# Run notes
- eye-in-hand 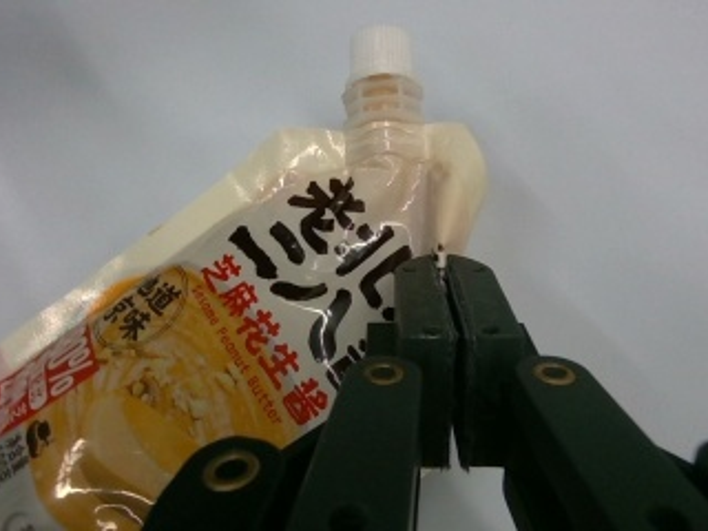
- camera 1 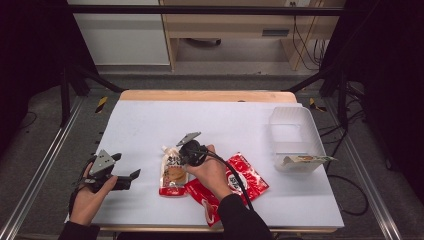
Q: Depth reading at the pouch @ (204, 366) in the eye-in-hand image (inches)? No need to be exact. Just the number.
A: 4
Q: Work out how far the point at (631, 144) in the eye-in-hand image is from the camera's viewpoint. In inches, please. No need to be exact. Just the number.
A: 6
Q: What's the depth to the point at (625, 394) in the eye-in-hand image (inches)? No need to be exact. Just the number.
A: 5
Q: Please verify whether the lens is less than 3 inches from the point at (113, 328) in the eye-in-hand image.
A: No
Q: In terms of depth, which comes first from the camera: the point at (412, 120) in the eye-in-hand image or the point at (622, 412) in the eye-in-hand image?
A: point at (622, 412) in the eye-in-hand image
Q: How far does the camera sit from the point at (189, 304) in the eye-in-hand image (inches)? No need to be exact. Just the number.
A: 5
